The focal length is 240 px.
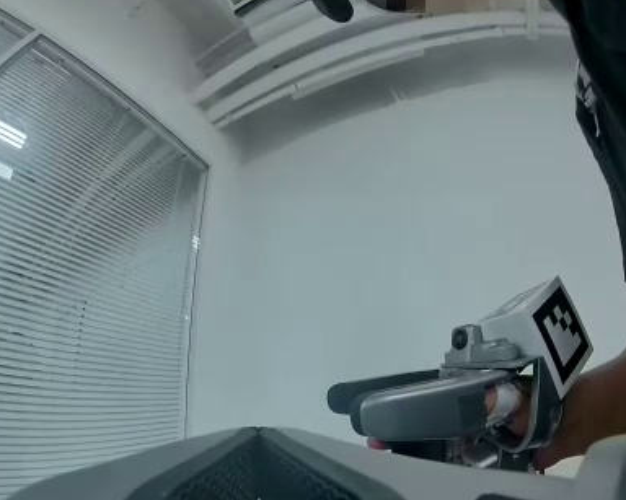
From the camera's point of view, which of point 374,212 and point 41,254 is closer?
point 41,254

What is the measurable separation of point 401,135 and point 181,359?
1.613 m

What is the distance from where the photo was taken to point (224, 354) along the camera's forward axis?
1059 millimetres

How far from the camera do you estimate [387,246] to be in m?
1.118

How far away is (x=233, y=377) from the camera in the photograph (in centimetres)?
101.2

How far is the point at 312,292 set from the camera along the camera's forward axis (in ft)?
3.658

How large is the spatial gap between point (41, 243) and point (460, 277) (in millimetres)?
1489

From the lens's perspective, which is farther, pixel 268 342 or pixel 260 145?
pixel 260 145

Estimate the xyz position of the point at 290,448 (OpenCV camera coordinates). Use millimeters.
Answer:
(-6, 72, 71)

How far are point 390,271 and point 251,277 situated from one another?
678 millimetres

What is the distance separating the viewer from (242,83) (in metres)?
1.525

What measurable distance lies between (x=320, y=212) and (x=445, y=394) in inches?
48.55

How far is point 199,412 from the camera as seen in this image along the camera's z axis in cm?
81.5

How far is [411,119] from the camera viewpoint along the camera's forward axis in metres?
1.434

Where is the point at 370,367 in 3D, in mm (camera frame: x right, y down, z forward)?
(241, 450, 897)

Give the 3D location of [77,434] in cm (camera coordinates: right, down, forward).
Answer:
(-67.8, 50.9, 37.8)

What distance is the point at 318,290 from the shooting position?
110.8 cm

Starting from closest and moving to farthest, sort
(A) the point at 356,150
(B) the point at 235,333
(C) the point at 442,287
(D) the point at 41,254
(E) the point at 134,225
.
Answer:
1. (D) the point at 41,254
2. (E) the point at 134,225
3. (C) the point at 442,287
4. (B) the point at 235,333
5. (A) the point at 356,150

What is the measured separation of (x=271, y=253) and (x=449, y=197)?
904 mm

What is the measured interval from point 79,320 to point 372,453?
2.893ft

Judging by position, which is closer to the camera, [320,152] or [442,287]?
[442,287]

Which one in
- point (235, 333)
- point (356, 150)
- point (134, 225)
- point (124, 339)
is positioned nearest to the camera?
point (124, 339)

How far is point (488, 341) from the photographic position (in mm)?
173
